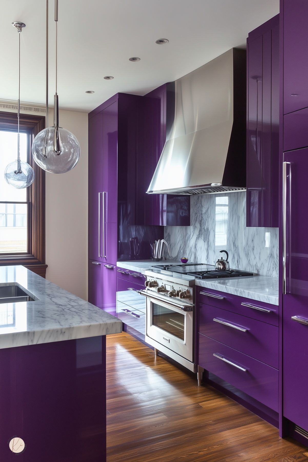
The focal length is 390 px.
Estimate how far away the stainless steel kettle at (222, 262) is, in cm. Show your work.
Edges: (222, 250), (222, 270)
True size ≈ 18.5 cm
Size in pixels = 270 - 250 = 20 px
Depth = focal length · true size / size in pixels = 390 · 18.5 / 20 = 360.8 cm
